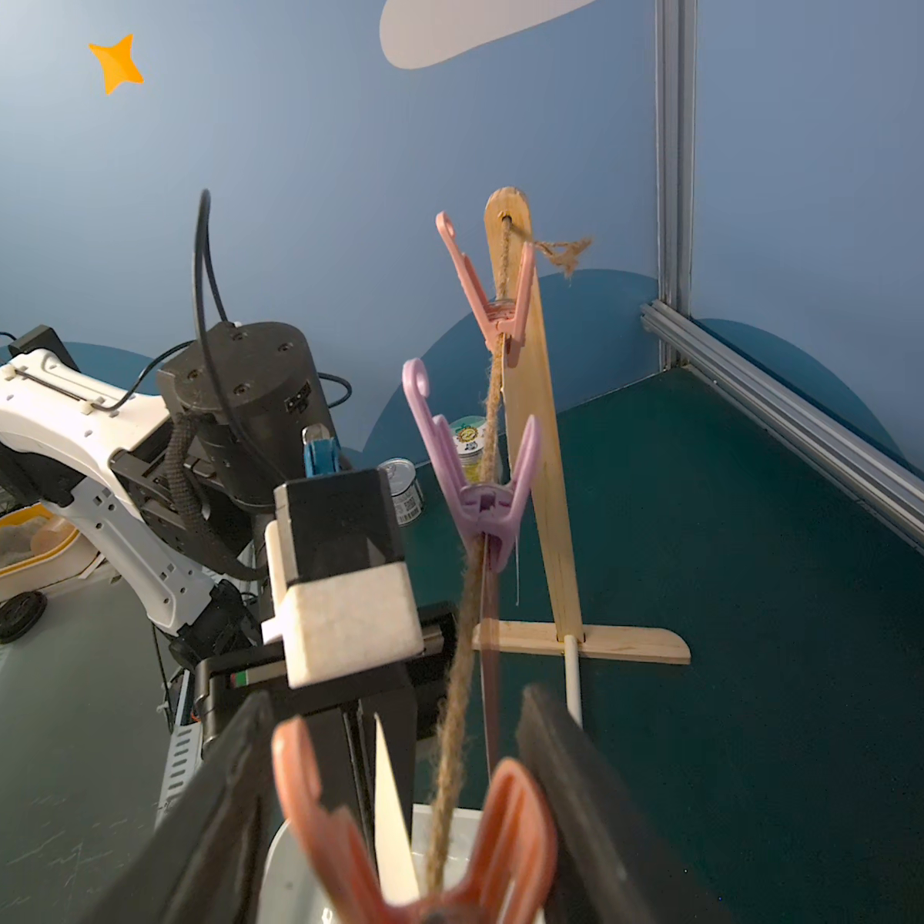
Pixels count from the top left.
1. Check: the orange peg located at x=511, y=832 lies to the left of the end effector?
No.
